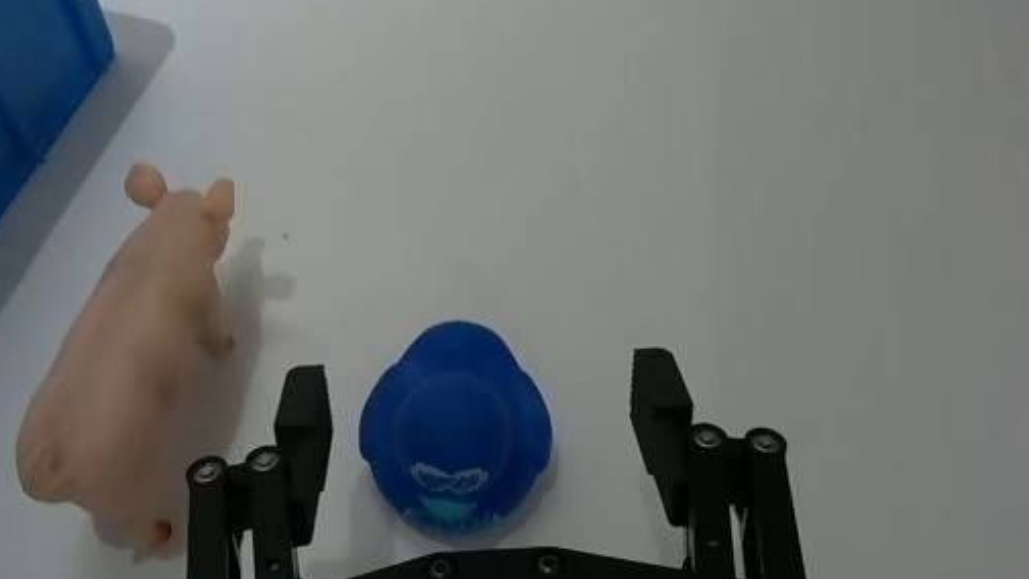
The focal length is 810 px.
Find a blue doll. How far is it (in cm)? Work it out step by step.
Location: (453, 416)
Edge pixels: (388, 501), (519, 369)
Size in pixels = sqrt((519 - 388)^2 + (501 - 369)^2) = 186 px
Actual size: about 4.5 cm
Depth = focal length * actual size / size in pixels = 810 * 4.5 / 186 = 19.6 cm
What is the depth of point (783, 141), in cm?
28.8
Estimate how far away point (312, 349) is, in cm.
23.0
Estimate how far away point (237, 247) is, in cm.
25.2
